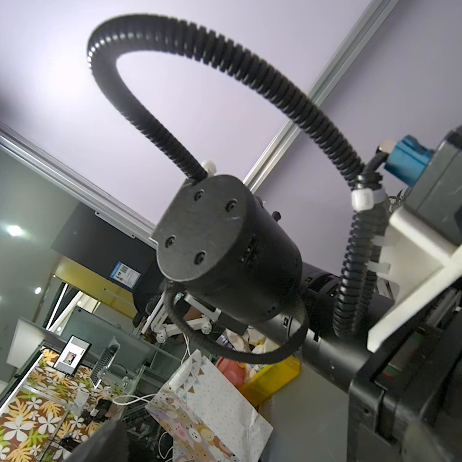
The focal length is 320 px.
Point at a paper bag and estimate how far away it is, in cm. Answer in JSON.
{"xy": [200, 407], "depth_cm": 75.3}
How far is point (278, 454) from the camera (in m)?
0.755
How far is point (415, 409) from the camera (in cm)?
11.9
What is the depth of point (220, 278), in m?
0.146
